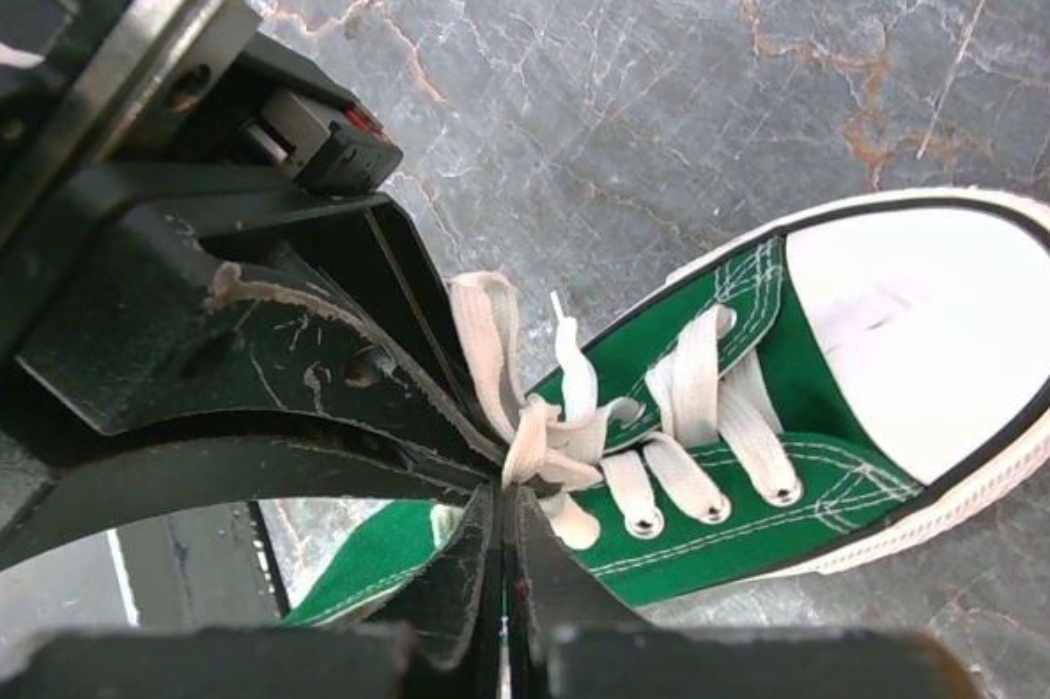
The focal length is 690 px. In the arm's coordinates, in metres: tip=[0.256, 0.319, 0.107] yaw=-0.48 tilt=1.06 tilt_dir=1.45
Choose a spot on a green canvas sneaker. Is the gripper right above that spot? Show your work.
Green canvas sneaker: pixel (847, 377)
Spot straight below the gripper: (506, 501)
Gap right in the picture ≈ 0.064 m
Gap up in the picture ≈ 0.027 m
Picture right, in the arm's axes = (cos(yaw), sin(yaw)) = (cos(-0.48), sin(-0.48)) = (0.887, -0.462)
Picture up, in the arm's axes = (-sin(yaw), cos(yaw)) = (0.462, 0.887)
Move = gap right × picture right + gap up × picture up = 0.064 × (0.887, -0.462) + 0.027 × (0.462, 0.887) = (0.069, -0.006) m
Goal = tip + move = (0.256, 0.319) + (0.069, -0.006) = (0.325, 0.313) m
Distance to move = √(0.069² + (-0.006)²) = 0.069 m
Lined up (within 0.02 m)? 0.069 ≥ 0.02, so no
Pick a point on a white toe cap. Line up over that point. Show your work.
White toe cap: pixel (937, 307)
Spot straight below the gripper: (506, 501)
Gap right in the picture ≈ 0.082 m
Gap up in the picture ≈ 0.042 m
Picture right, in the arm's axes = (cos(yaw), sin(yaw)) = (cos(-0.48), sin(-0.48)) = (0.887, -0.462)
Picture up, in the arm's axes = (-sin(yaw), cos(yaw)) = (0.462, 0.887)
Move = gap right × picture right + gap up × picture up = 0.082 × (0.887, -0.462) + 0.042 × (0.462, 0.887) = (0.092, -0.001) m
Goal = tip + move = (0.256, 0.319) + (0.092, -0.001) = (0.348, 0.318) m
Distance to move = √(0.092² + (-0.001)²) = 0.092 m
Lined up before the move (within 0.02 m)? 0.092 ≥ 0.02, so no
